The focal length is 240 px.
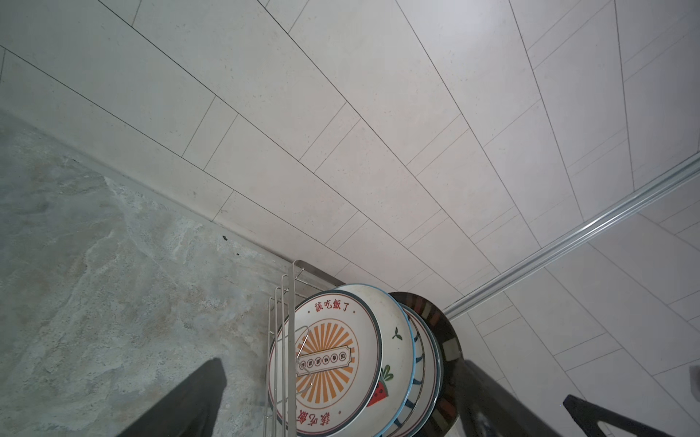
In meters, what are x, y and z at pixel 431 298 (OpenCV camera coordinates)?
(0.320, 0.209, 0.833)

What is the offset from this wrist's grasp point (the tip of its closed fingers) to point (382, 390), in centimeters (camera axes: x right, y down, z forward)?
(5.9, 13.9, 21.9)

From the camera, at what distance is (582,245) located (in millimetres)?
708

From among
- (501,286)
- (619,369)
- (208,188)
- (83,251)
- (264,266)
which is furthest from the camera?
(501,286)

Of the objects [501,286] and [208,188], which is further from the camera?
[501,286]

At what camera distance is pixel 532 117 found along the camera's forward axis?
0.479 m

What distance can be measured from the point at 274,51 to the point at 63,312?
1.287 feet

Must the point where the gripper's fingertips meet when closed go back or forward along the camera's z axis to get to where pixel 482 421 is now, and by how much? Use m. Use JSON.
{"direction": "back", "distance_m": 0.017}

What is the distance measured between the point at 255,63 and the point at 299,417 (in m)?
0.462

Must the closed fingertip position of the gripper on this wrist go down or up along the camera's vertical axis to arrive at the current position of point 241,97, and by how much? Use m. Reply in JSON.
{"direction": "up", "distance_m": 0.251}

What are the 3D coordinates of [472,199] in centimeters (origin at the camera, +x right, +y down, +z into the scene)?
(32.4, -7.6, 58.8)

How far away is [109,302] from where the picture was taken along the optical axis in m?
0.288

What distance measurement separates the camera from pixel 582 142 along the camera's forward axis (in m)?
0.532

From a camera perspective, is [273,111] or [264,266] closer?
[273,111]

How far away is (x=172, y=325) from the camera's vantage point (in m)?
0.323

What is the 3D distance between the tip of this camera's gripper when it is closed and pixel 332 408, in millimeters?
256

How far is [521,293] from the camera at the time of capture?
0.762 meters

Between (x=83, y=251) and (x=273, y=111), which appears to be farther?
(x=273, y=111)

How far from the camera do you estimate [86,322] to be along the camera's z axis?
10.34 inches

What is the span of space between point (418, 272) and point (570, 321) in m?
0.411

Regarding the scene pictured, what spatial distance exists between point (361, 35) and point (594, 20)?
1.239ft

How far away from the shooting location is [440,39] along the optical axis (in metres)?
0.378

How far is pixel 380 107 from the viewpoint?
1.407 ft

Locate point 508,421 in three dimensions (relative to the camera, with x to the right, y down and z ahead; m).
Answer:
(0.045, 0.047, 0.065)

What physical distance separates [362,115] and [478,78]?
20.9 centimetres

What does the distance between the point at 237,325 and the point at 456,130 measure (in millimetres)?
514

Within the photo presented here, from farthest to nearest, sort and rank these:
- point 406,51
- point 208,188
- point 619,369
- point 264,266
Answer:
point 619,369
point 264,266
point 208,188
point 406,51
